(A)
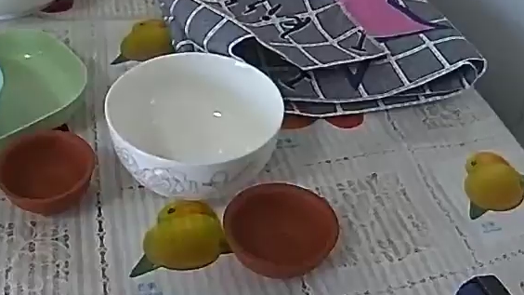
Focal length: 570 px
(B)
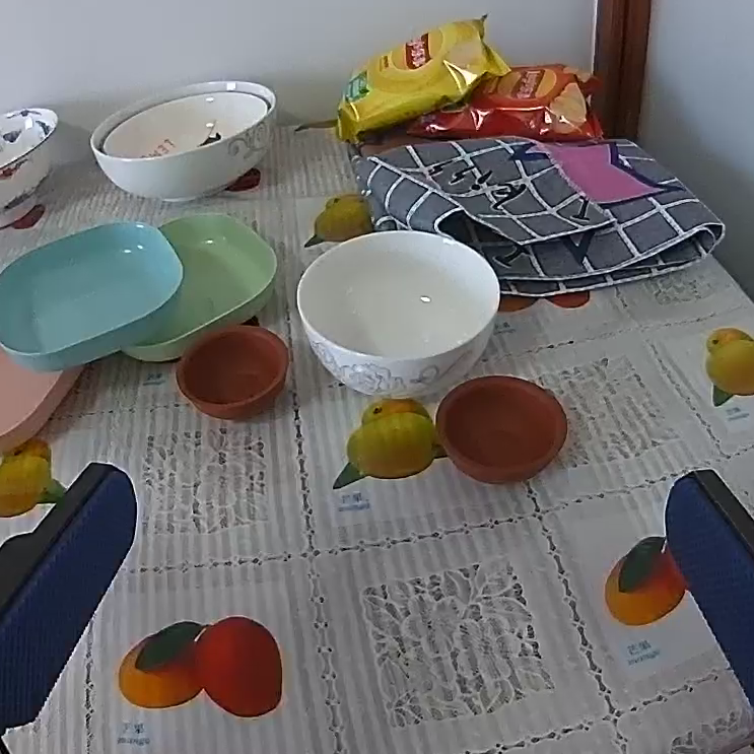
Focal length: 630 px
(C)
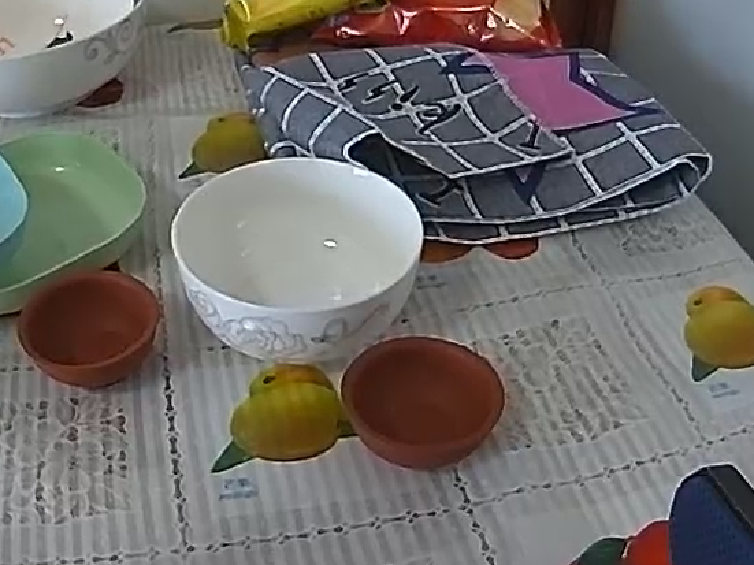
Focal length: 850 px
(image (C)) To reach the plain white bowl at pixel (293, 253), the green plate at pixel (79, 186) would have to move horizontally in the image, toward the right.
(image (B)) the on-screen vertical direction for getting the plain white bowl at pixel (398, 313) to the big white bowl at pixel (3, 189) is up
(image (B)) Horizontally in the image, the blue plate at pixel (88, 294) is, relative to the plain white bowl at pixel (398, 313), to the left.
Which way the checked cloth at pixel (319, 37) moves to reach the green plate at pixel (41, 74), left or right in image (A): left.
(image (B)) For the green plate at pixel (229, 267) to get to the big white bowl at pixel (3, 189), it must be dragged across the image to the left.
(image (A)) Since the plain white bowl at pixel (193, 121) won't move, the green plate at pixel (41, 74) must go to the right in the image to meet it.
